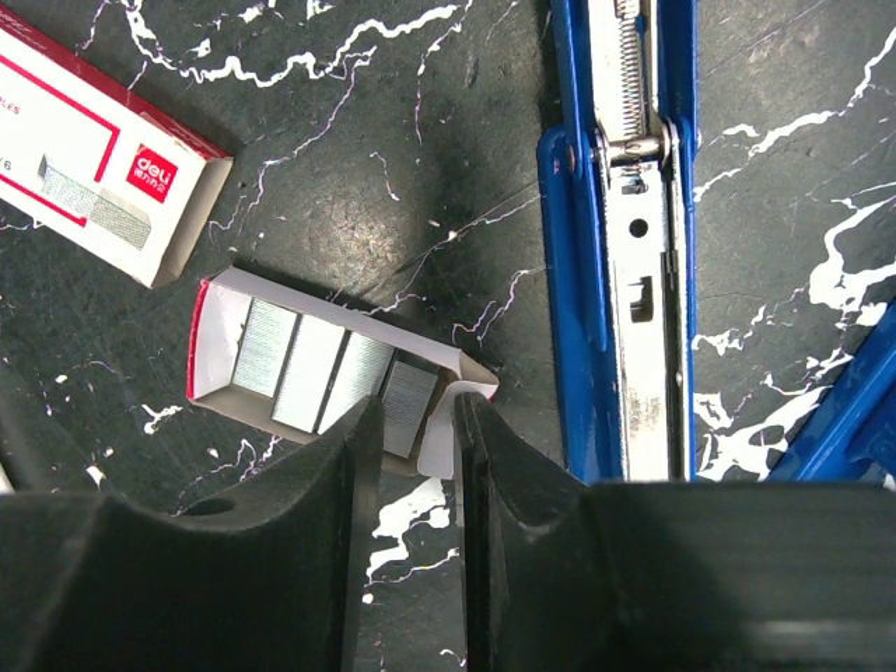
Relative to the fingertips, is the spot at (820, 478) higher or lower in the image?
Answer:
Lower
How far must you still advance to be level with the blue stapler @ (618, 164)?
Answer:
1.5 centimeters
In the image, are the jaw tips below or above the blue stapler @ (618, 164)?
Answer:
Below
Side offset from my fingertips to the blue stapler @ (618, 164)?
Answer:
Right by 4.2 centimeters
